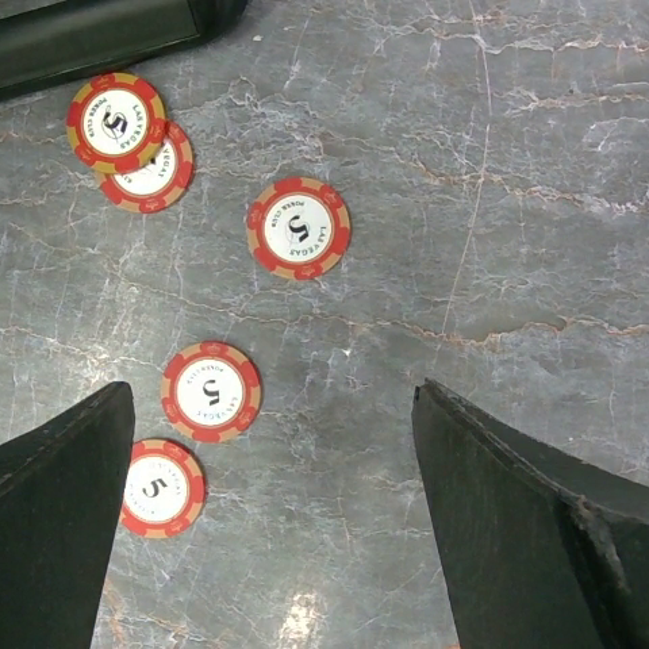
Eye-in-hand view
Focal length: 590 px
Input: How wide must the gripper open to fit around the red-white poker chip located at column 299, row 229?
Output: 40 mm
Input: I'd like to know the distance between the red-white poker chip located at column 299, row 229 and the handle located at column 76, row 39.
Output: 108 mm
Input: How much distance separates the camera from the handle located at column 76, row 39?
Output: 215 mm
